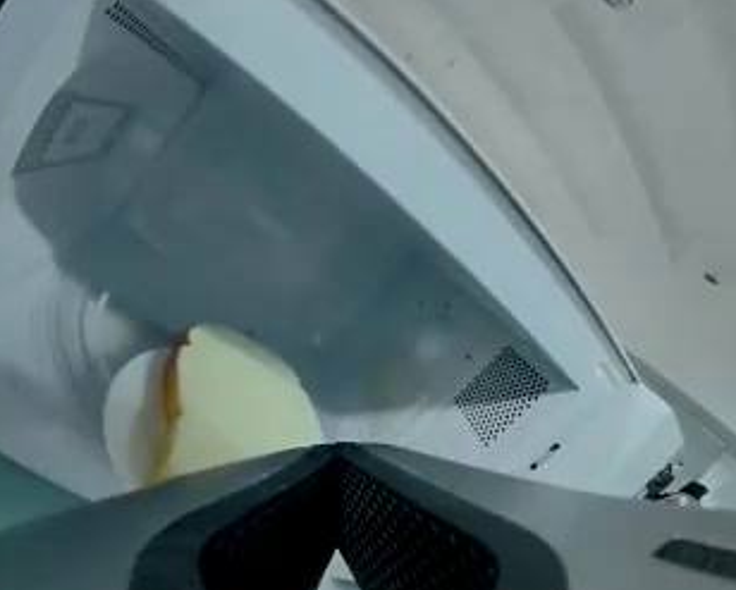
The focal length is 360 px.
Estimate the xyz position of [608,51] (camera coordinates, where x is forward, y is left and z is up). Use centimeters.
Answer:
(248.8, -212.2, 204.4)

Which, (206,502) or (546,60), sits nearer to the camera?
(206,502)

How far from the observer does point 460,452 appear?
23.0 cm

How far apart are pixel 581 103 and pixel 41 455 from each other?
4.364m

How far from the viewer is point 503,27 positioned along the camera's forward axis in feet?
9.735

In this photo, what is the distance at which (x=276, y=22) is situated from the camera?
87mm

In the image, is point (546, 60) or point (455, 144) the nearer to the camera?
point (455, 144)

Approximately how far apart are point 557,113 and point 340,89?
176.08 inches

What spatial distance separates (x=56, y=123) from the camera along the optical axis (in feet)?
0.464

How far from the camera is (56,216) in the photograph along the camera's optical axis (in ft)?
0.621

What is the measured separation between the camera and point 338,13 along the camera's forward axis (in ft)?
0.291

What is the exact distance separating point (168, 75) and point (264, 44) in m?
0.196

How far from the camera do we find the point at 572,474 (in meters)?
0.192

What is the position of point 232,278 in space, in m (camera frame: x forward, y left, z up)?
(0.343, 0.134, 0.016)

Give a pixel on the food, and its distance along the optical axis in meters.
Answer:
(213,397), 0.181 meters

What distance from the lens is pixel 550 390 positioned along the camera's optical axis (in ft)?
0.693

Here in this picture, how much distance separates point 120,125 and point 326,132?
230mm

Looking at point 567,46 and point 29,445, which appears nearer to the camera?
point 29,445
